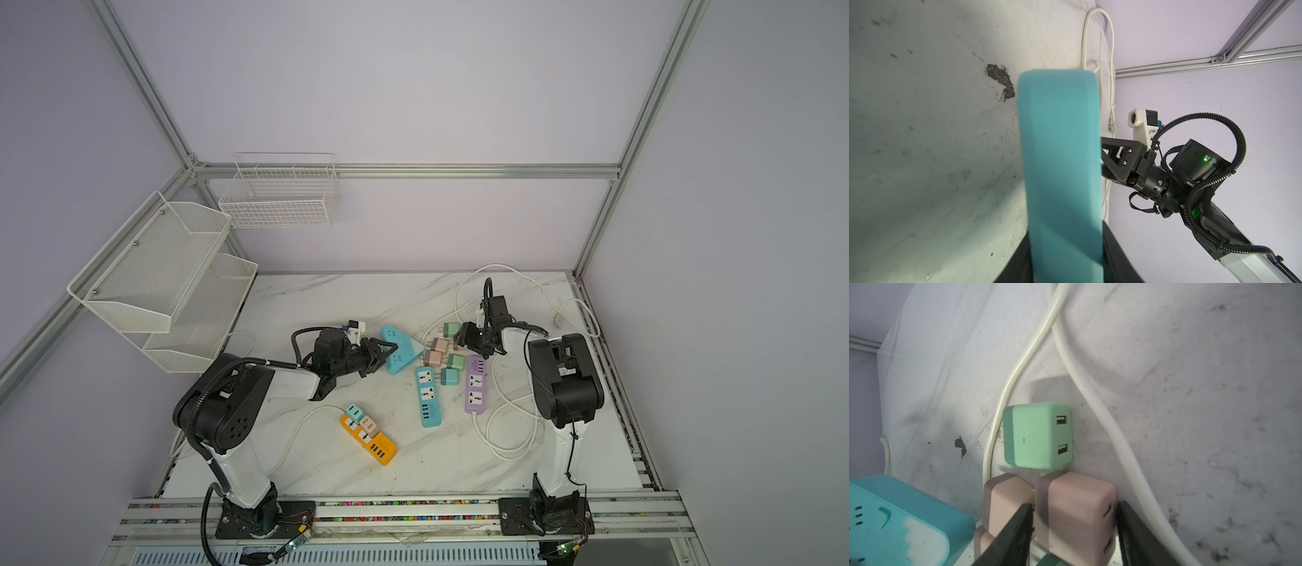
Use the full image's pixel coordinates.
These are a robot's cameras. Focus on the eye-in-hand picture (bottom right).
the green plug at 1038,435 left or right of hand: left
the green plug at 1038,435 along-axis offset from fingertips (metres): 0.026
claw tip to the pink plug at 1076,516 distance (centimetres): 1.3
